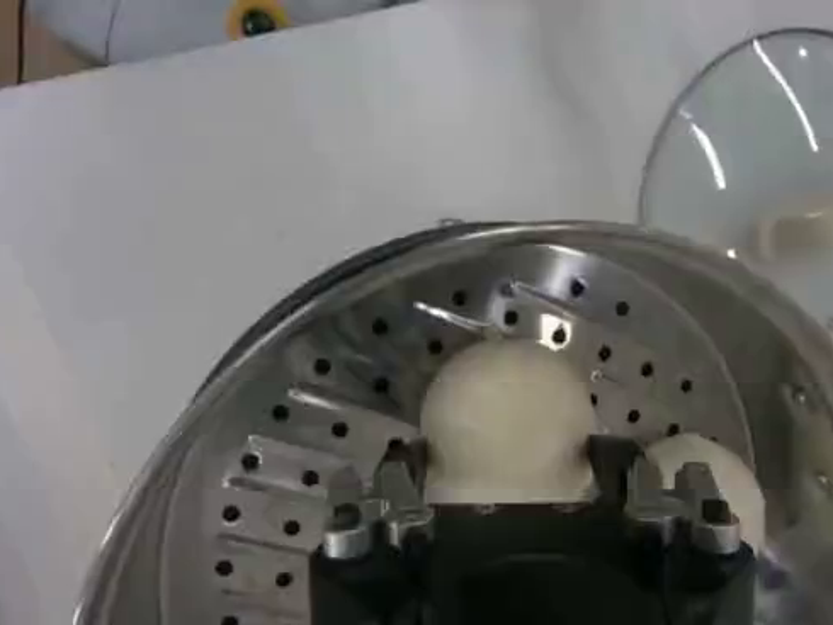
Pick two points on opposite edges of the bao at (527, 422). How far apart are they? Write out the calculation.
Actual size: about 6.3 cm
Opposite edges: (420, 422), (595, 422)
Size in pixels = 595 - 420 = 175 px
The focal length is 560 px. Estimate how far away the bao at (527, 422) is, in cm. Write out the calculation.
Depth = focal length * actual size / size in pixels = 560 * 6.3 / 175 = 20.2 cm
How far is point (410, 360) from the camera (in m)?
0.24
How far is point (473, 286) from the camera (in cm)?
23.9
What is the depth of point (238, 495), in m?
0.22
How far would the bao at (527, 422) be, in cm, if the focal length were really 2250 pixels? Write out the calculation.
Depth = focal length * actual size / size in pixels = 2250 * 6.3 / 175 = 81.0 cm
